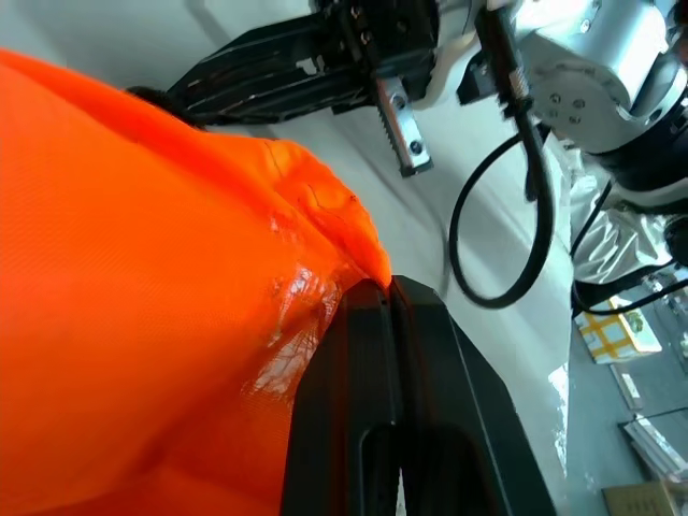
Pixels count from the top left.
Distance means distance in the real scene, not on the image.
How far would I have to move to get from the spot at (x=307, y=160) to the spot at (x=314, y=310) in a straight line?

About 4.5 cm.

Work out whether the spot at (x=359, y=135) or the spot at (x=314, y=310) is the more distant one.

The spot at (x=359, y=135).

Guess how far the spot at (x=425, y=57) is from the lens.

About 15.8 cm.

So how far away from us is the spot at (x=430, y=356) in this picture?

About 6.5 cm.

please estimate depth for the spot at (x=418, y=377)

About 6.3 cm.

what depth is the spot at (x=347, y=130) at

About 23.9 cm.

